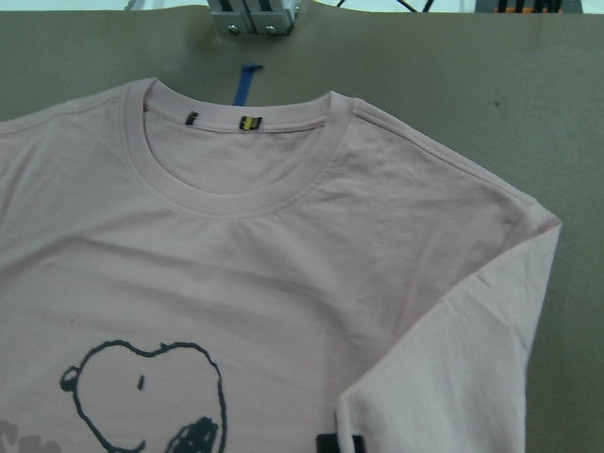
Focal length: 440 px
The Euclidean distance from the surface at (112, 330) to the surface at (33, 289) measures 78 mm.
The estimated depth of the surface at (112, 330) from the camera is 295 mm.
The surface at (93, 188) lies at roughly 340 mm from the camera.
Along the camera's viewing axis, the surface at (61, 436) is 277 mm out.
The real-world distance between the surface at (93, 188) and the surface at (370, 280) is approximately 225 mm.
